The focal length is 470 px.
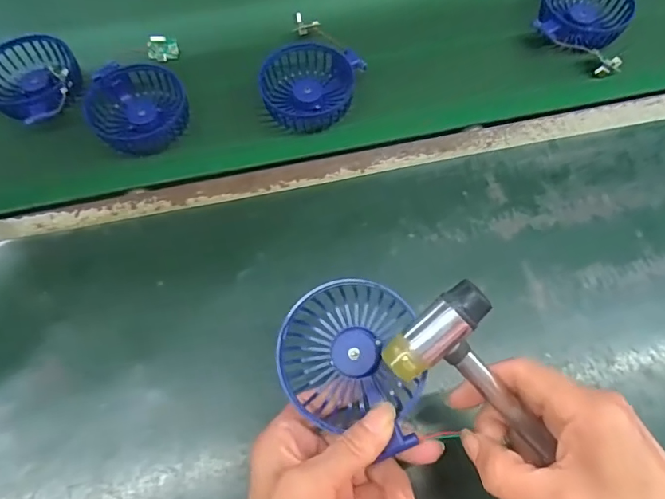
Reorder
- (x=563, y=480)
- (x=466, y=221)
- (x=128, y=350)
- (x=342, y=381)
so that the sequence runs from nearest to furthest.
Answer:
(x=563, y=480)
(x=342, y=381)
(x=128, y=350)
(x=466, y=221)

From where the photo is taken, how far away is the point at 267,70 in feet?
1.45

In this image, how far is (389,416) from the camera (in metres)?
0.26

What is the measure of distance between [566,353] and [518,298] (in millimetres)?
52

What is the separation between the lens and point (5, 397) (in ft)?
1.11

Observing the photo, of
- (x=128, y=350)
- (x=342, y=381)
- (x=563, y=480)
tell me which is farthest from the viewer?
(x=128, y=350)

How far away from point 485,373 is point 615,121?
324mm

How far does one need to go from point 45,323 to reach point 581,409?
37.0cm

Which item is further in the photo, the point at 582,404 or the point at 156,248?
the point at 156,248

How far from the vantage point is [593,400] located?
0.21 meters

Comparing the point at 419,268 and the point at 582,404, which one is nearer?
the point at 582,404

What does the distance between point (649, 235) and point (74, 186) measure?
0.81m

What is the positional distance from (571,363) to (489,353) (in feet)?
0.20

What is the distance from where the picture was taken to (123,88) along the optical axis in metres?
0.45

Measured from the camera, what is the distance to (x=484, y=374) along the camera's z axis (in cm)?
24.6

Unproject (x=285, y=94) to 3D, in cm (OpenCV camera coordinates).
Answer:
(-4.4, -14.7, 44.3)

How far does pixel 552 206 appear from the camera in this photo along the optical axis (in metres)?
0.40

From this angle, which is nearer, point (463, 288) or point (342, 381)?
point (463, 288)

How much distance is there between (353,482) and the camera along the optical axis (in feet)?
0.89

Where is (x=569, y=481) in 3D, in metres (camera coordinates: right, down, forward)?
(0.107, 0.105, 0.211)

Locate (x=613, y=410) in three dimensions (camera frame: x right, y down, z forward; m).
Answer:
(0.126, 0.072, 0.208)

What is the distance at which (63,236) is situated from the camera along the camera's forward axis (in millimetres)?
391

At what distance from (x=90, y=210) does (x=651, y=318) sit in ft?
1.54
